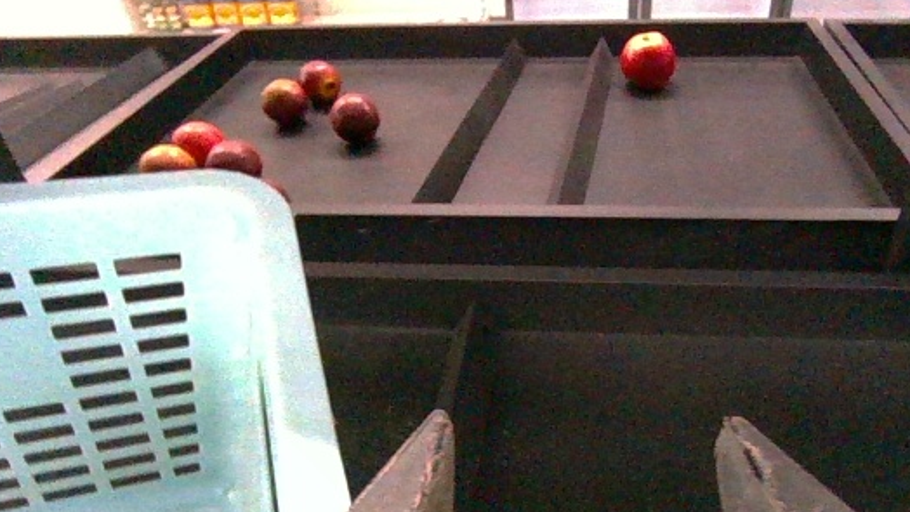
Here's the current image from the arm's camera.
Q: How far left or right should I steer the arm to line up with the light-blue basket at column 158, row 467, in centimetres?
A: left: 20.8 cm
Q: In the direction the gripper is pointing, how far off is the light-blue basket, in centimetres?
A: 19.4 cm
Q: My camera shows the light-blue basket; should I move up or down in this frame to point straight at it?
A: down
